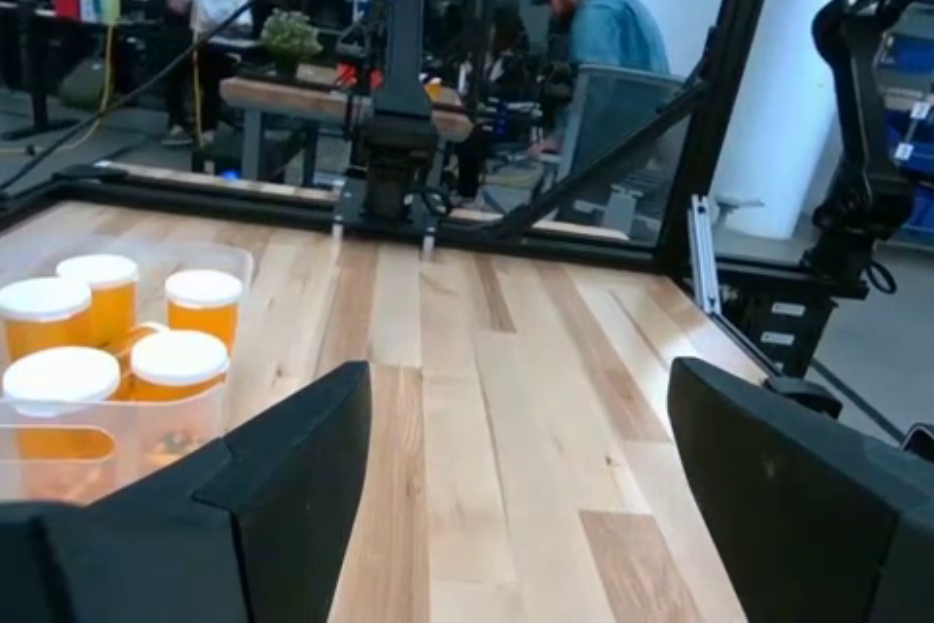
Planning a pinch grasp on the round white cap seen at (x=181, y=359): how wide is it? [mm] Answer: Approximately 43 mm
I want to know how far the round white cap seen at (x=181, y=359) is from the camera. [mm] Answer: Approximately 294 mm
